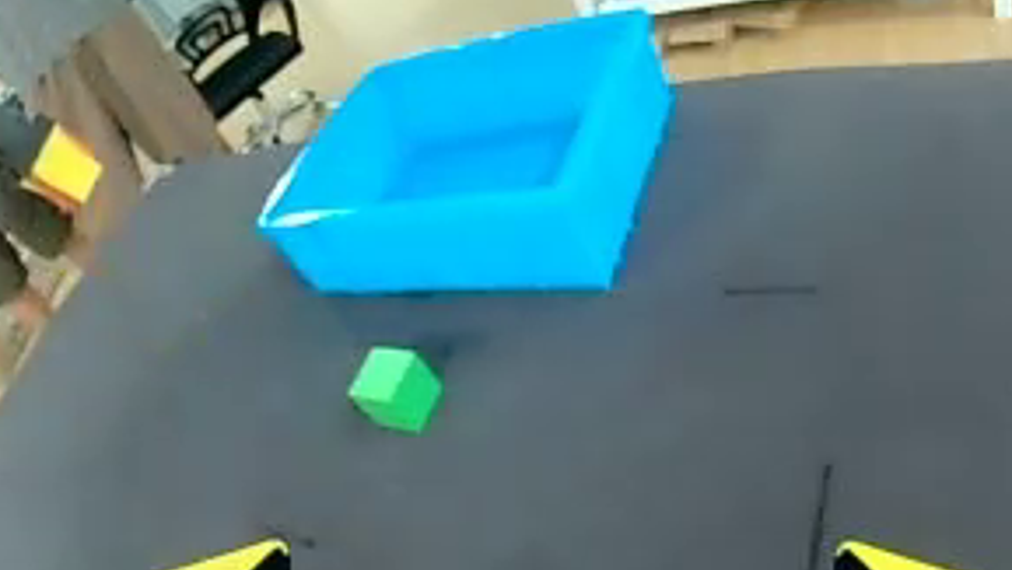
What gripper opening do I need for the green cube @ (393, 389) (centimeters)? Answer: I'd estimate 4.6 cm.
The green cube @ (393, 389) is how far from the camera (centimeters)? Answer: Roughly 35.8 cm.
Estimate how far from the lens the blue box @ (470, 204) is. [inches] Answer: About 14.1 in from the camera.
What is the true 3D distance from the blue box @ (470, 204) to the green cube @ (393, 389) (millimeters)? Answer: ~99 mm
